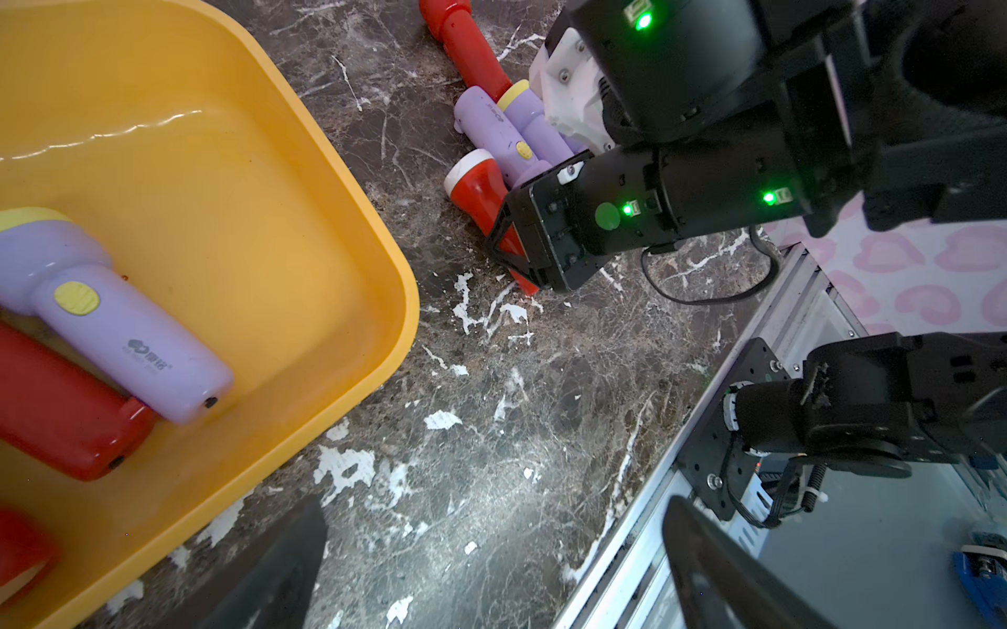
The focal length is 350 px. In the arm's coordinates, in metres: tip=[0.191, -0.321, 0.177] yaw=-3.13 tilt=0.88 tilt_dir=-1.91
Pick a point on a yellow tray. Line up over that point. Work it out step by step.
Yellow tray: at (162, 136)
Going straight down, the gripper lands at: (399, 472)
Gap right in the image ≈ -0.173 m
Gap up in the image ≈ 0.200 m
Image right, in the arm's axes = (cos(yaw), sin(yaw)) = (cos(-3.13), sin(-3.13)) = (-1.000, -0.012)
Image up, in the arm's axes = (-sin(yaw), cos(yaw)) = (0.012, -1.000)
Move = gap right · image right + gap up · image up = -0.173 · (-1.000, -0.012) + 0.200 · (0.012, -1.000) = (0.175, -0.198) m
New position = tip + move = (0.191, -0.321) + (0.175, -0.198) = (0.366, -0.519) m
Distance to move = √(0.175² + (-0.198)²) = 0.264 m
Lined up already (within 0.02 m)? 0.264 ≥ 0.02, so no
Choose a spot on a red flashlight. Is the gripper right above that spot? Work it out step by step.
Red flashlight: at (82, 413)
Going straight down, the gripper lands at: (399, 472)
Gap right in the image ≈ -0.152 m
Gap up in the image ≈ 0.030 m
Image right, in the arm's axes = (cos(yaw), sin(yaw)) = (cos(-3.13), sin(-3.13)) = (-1.000, -0.012)
Image up, in the arm's axes = (-sin(yaw), cos(yaw)) = (0.012, -1.000)
Move = gap right · image right + gap up · image up = -0.152 · (-1.000, -0.012) + 0.030 · (0.012, -1.000) = (0.152, -0.028) m
New position = tip + move = (0.191, -0.321) + (0.152, -0.028) = (0.343, -0.349) m
Distance to move = √(0.152² + (-0.028)²) = 0.155 m
Lined up (within 0.02 m)? 0.155 ≥ 0.02, so no
